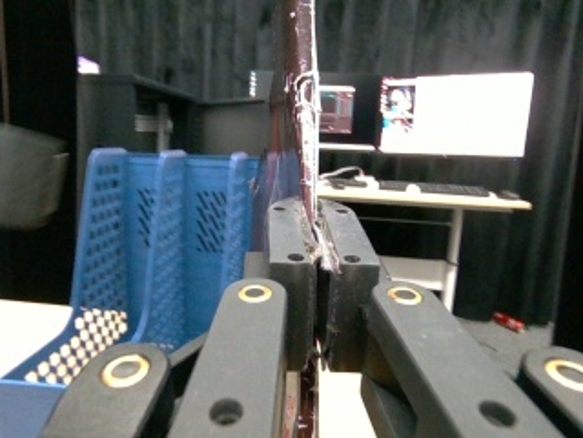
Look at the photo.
The range from the camera to the surface at (x=42, y=325) is 0.59 metres.
Seen from the camera, the surface at (x=294, y=174) lies at a depth of 0.12 metres.
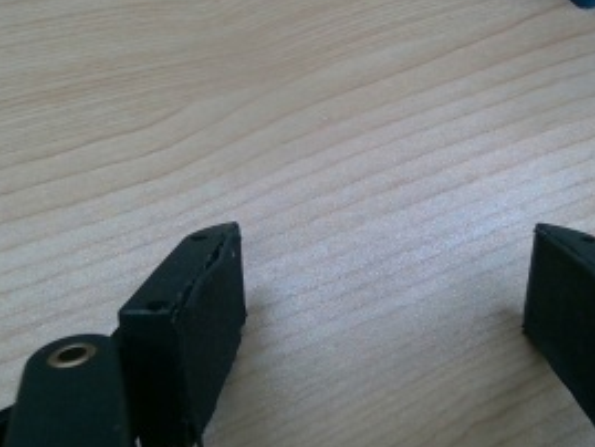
The range from the camera to the surface at (x=153, y=293) is 0.07 metres.
Seen from the camera, the surface at (x=337, y=209) lies at a depth of 0.12 metres.
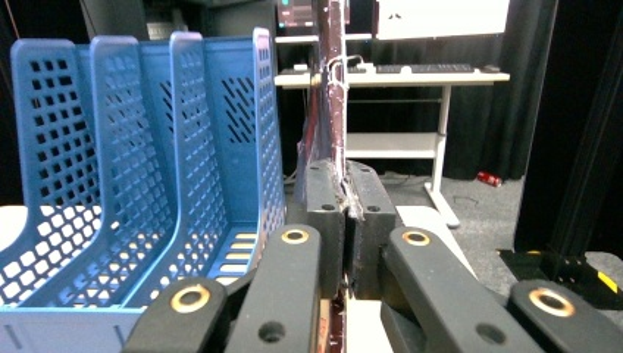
The range from the camera to the surface at (x=587, y=143) is 1.04 metres.
Seen from the camera, the surface at (x=473, y=205) lies at a depth of 1.81 metres.
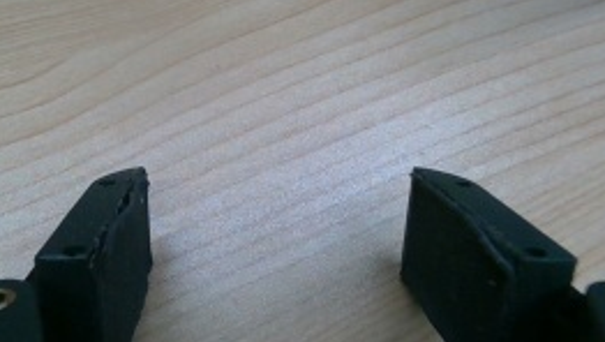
The range from the camera to the surface at (x=243, y=98) is 0.13 metres.
Seen from the camera, the surface at (x=386, y=68) lies at a depth of 0.14 metres.
